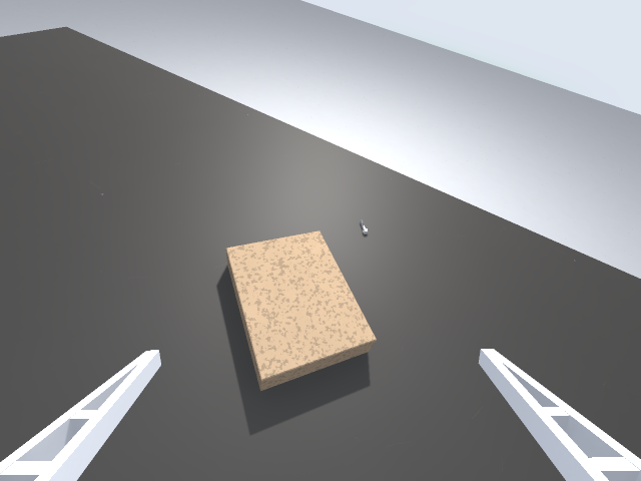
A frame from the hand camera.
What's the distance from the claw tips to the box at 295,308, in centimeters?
19.9
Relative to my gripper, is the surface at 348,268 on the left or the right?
right
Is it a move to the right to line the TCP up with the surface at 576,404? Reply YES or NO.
YES
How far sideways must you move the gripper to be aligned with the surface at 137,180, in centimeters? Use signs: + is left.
+24.9
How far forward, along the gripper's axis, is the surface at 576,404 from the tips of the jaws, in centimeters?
16.8
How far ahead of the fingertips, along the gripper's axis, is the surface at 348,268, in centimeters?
27.0
